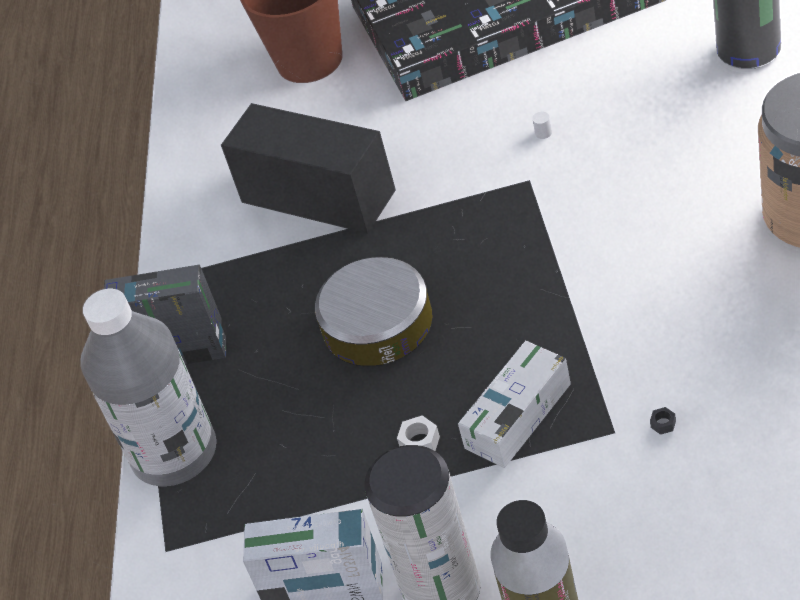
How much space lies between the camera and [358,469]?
128.6 centimetres

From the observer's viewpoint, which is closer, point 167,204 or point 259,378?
point 259,378

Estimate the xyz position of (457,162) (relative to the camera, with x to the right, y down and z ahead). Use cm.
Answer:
(4.7, -11.2, 147.3)

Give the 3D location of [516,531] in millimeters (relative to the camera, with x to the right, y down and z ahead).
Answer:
(70, 140, 1091)

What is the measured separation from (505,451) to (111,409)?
27.4 cm

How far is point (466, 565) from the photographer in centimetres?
116.2

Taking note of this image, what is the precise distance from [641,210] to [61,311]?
148.1 cm

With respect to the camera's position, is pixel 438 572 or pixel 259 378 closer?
pixel 438 572

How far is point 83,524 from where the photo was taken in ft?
7.984

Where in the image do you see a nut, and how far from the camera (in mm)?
[663,426], 1251 mm

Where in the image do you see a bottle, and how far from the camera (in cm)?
[145, 392], 123.2 cm

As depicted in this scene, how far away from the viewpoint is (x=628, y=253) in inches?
54.07

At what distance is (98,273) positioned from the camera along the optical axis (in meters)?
2.743

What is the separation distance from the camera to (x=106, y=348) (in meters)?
1.217

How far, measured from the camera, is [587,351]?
1318mm

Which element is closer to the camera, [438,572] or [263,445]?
[438,572]

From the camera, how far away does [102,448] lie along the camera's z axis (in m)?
2.515

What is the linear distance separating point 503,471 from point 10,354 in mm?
1547

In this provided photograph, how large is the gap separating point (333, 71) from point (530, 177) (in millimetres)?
232
